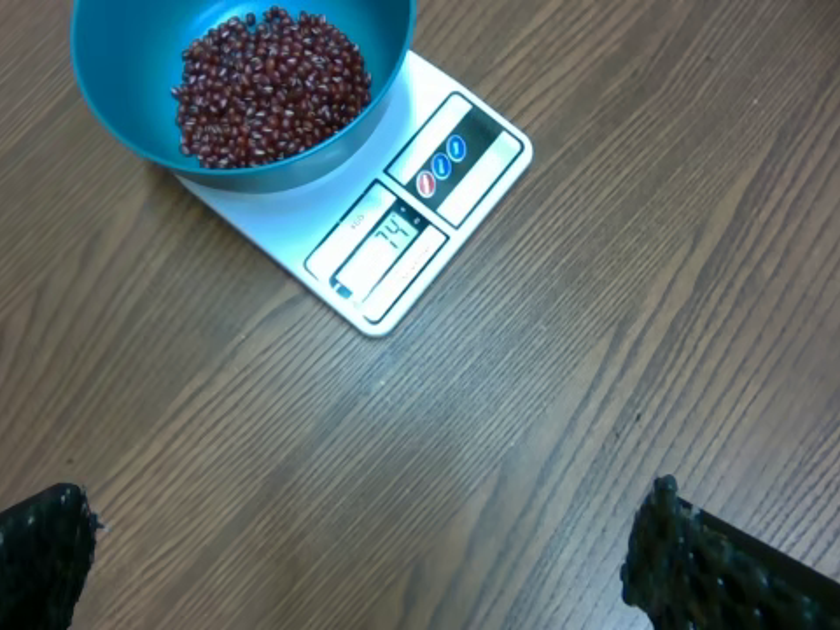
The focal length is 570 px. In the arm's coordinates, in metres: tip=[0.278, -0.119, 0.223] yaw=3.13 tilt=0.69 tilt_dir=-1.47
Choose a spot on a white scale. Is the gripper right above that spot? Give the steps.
White scale: pixel (364, 233)
Going straight down, the gripper lands at: (403, 469)
Offset right in the picture: about -0.022 m
Offset up in the picture: about 0.132 m
Picture right, in the arm's axes = (cos(yaw), sin(yaw)) = (cos(3.13), sin(3.13)) = (-1.000, 0.012)
Picture up, in the arm's axes = (-sin(yaw), cos(yaw)) = (-0.012, -1.000)
Move = offset right * picture right + offset up * picture up = -0.022 * (-1.000, 0.012) + 0.132 * (-0.012, -1.000) = (0.020, -0.132) m
New position = tip + move = (0.278, -0.119) + (0.020, -0.132) = (0.298, -0.251) m
Length of the move = sqrt(0.020^2 + (-0.132)^2) = 0.134 m
Lined up (within 0.02 m)? 0.134 >= 0.02, so no
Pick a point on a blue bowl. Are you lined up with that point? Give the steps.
Blue bowl: pixel (132, 34)
Going straight down, the gripper lands at: (403, 469)
Offset right in the picture: about -0.144 m
Offset up in the picture: about 0.228 m
Picture right, in the arm's axes = (cos(yaw), sin(yaw)) = (cos(3.13), sin(3.13)) = (-1.000, 0.012)
Picture up, in the arm's axes = (-sin(yaw), cos(yaw)) = (-0.012, -1.000)
Move = offset right * picture right + offset up * picture up = -0.144 * (-1.000, 0.012) + 0.228 * (-0.012, -1.000) = (0.141, -0.230) m
New position = tip + move = (0.278, -0.119) + (0.141, -0.230) = (0.419, -0.349) m
Length of the move = sqrt(0.141^2 + (-0.230)^2) = 0.270 m
Lined up (within 0.02 m)? 0.270 >= 0.02, so no
